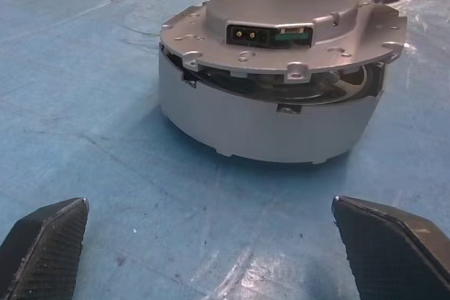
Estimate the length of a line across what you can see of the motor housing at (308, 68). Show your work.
Physical size ~ 8.2 cm
Edges: (159, 99), (401, 50)
Size in pixels = sqrt((401 - 159)**2 + (99 - 50)**2) = 247 px
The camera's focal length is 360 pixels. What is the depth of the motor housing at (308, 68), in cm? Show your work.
Depth = focal length * physical size / size in pixels = 360 * 8.2 / 247 = 12.0 cm
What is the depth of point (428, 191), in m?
0.132
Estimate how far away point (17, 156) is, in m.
0.139
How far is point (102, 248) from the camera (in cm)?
10.9
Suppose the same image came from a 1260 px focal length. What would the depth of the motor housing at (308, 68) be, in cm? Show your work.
Depth = focal length * physical size / size in pixels = 1260 * 8.2 / 247 = 41.8 cm
